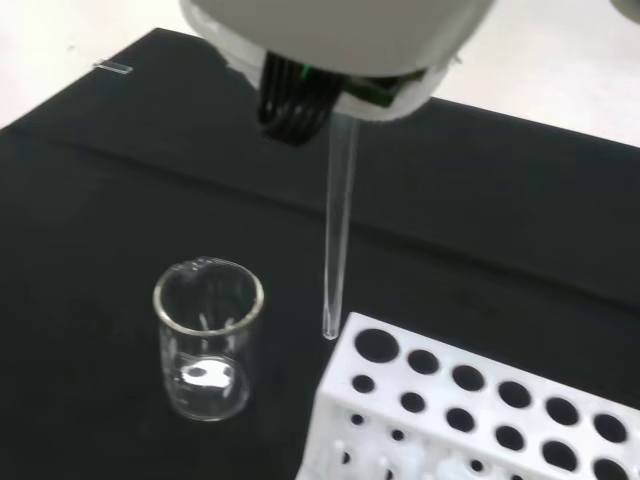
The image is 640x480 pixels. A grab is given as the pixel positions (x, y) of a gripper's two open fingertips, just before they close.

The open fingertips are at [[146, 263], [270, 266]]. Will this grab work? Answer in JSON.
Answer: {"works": false, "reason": "misses"}

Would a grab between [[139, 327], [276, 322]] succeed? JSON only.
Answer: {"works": true}

